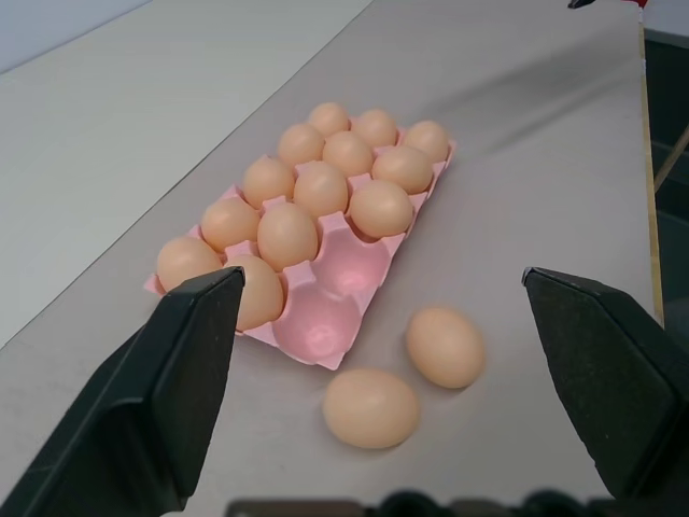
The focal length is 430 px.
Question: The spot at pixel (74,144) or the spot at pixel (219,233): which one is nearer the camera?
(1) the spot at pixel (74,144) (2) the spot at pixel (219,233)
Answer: 2

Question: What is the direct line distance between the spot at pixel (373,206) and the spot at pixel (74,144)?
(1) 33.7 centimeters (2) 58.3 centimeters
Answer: 1

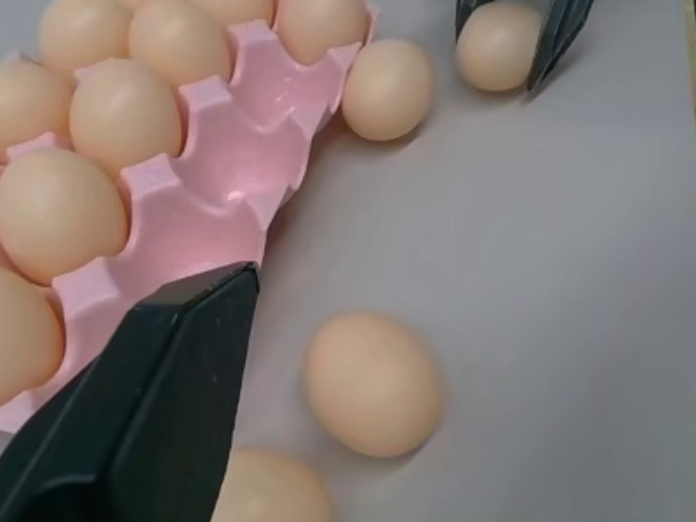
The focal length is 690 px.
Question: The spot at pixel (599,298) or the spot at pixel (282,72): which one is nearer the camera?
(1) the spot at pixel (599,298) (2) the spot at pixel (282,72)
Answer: 1

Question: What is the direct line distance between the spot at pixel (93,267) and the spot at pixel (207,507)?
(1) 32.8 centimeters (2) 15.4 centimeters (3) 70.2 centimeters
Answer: 2

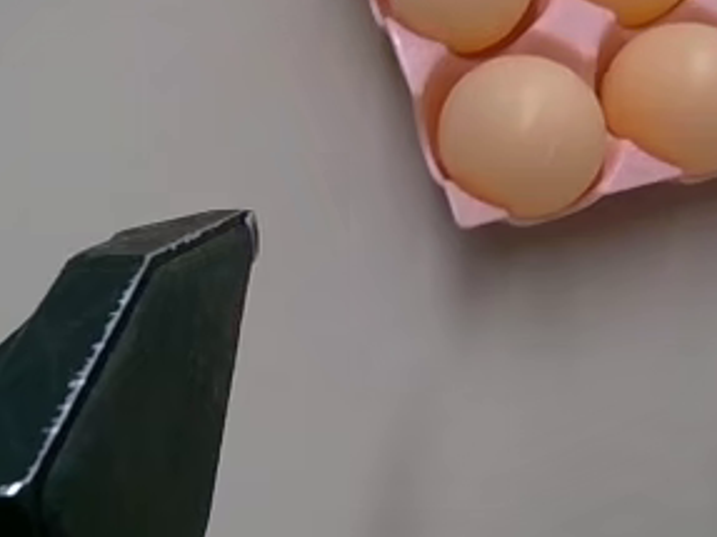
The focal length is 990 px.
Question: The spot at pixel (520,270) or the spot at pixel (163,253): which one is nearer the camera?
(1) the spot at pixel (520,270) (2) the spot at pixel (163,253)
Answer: 2

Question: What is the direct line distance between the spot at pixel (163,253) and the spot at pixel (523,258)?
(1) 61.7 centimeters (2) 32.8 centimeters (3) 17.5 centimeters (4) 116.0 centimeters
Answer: 3

